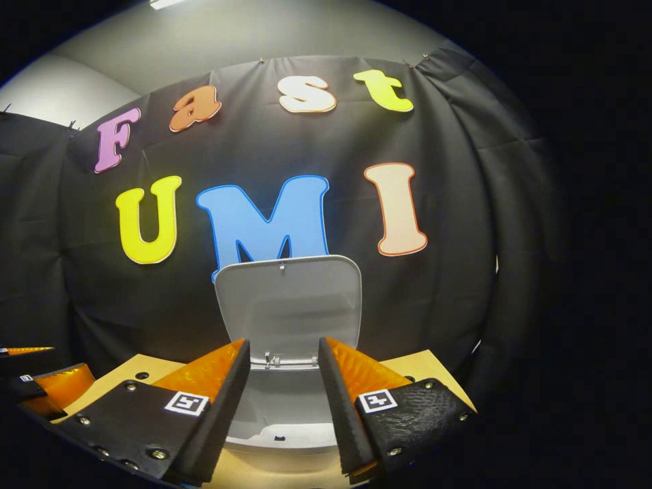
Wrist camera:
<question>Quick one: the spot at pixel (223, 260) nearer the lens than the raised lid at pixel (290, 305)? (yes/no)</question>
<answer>no</answer>
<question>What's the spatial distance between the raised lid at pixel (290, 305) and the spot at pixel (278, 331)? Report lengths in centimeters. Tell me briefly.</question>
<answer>I'd say 5.1 centimetres.</answer>
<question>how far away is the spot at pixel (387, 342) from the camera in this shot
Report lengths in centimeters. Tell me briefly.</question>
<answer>It's 60.1 centimetres away.</answer>
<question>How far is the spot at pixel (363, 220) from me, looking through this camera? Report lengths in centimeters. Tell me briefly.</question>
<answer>The spot at pixel (363, 220) sits about 56.7 centimetres away.</answer>
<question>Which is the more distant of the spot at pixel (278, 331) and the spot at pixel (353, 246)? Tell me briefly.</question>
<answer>It would be the spot at pixel (353, 246).</answer>
